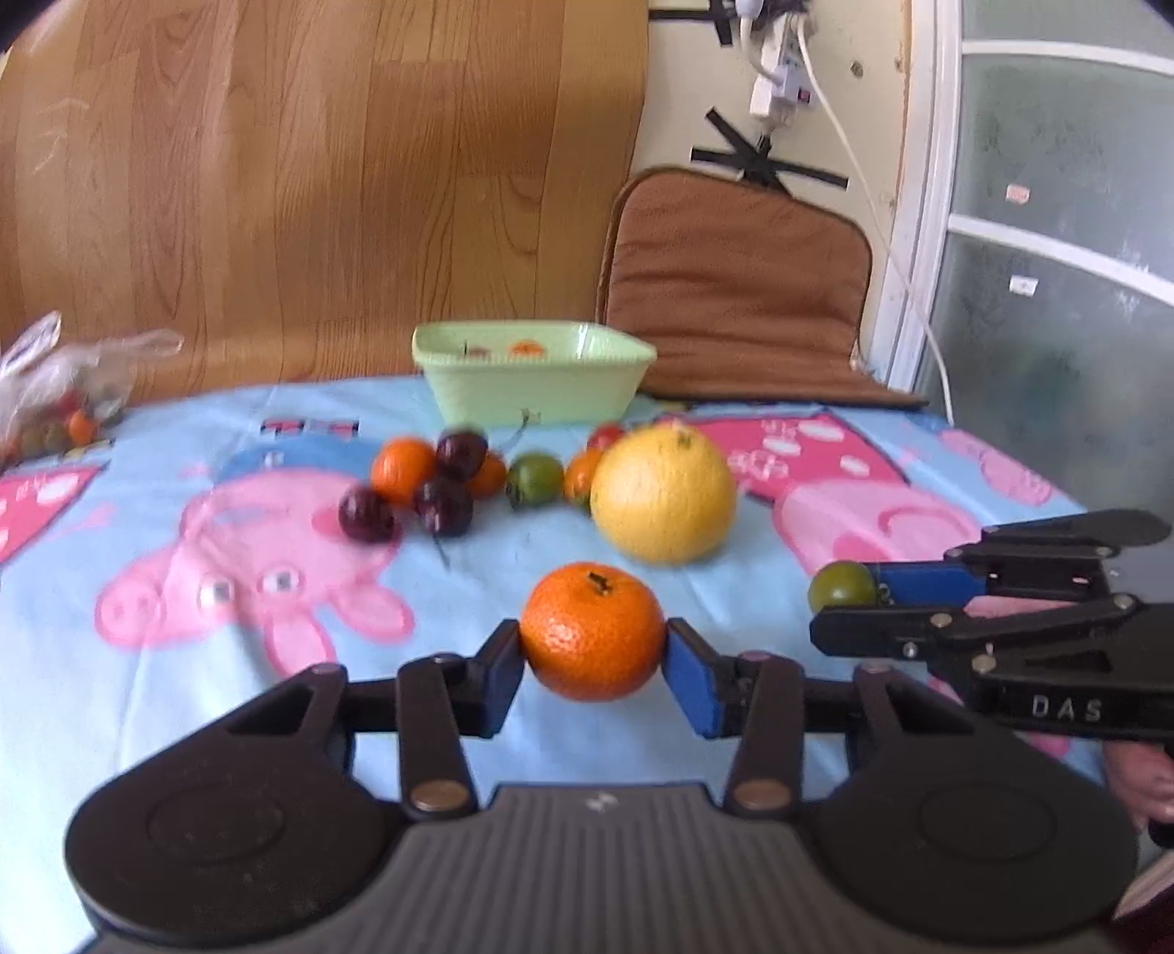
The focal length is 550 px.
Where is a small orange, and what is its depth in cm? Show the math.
Position in the image: (593, 624)
Opposite edges: (519, 631), (665, 631)
Apparent size = 665 − 519 = 146 px
Real size ≈ 3.8 cm
Distance = focal length × real size ÷ apparent size = 550 × 3.8 ÷ 146 = 14.3 cm
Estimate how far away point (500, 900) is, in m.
0.04
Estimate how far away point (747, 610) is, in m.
0.23
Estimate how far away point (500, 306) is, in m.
0.55
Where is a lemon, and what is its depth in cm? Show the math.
Position in the image: (662, 488)
Opposite edges: (596, 525), (728, 467)
Apparent size = √((728 − 596)² + (525 − 467)²) = 144 px
Real size ≈ 6.4 cm
Distance = focal length × real size ÷ apparent size = 550 × 6.4 ÷ 144 = 24.4 cm
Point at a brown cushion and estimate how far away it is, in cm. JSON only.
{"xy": [743, 282], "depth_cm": 58.9}
